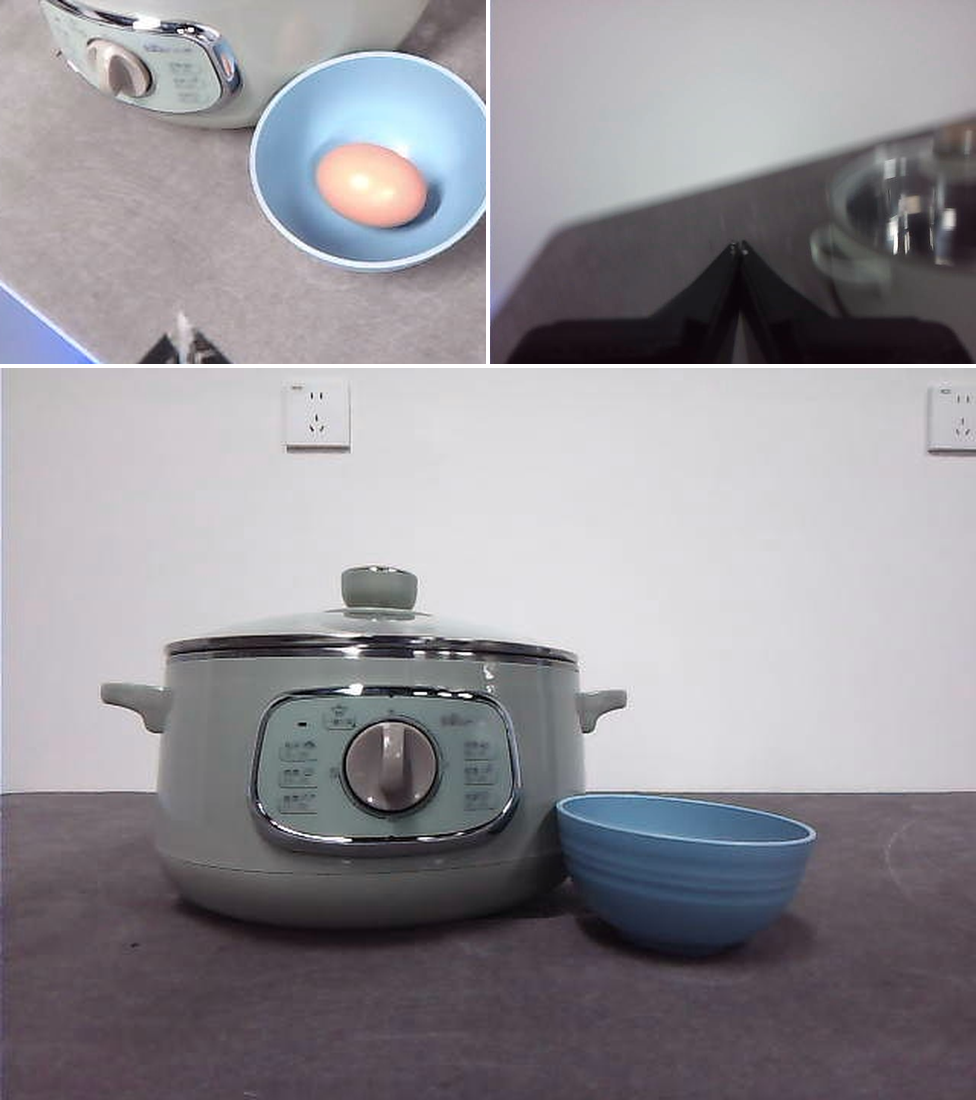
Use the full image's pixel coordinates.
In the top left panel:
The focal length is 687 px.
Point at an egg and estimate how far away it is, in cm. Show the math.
Location: (372, 182)
Edge pixels: (316, 171), (426, 199)
Size in the image = sqrt((426 - 316)**2 + (199 - 171)**2) = 114 px
True size ~ 5.8 cm
Depth = focal length * true size / size in the image = 687 * 5.8 / 114 = 35.0 cm
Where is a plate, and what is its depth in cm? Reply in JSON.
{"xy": [448, 133], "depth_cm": 36.7}
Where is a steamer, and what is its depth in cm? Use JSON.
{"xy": [295, 5], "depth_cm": 33.0}
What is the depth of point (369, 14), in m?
0.36
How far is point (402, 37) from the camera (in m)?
0.40
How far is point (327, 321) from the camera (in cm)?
37.3
